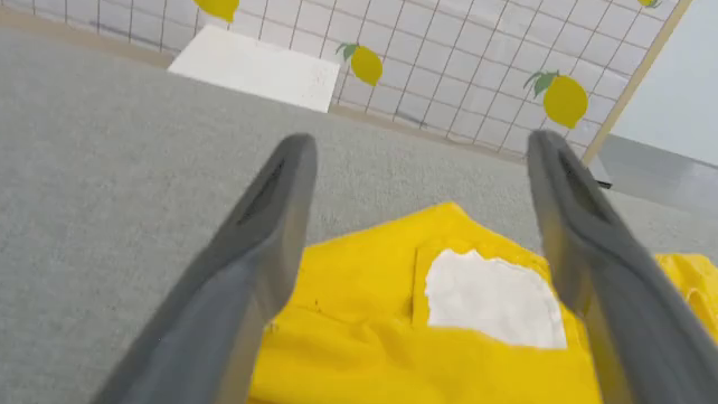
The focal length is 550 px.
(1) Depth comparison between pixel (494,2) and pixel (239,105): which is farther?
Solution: Pixel (494,2).
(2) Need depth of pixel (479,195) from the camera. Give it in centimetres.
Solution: About 34.2 centimetres.
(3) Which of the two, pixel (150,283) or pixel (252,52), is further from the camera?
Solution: Pixel (252,52).
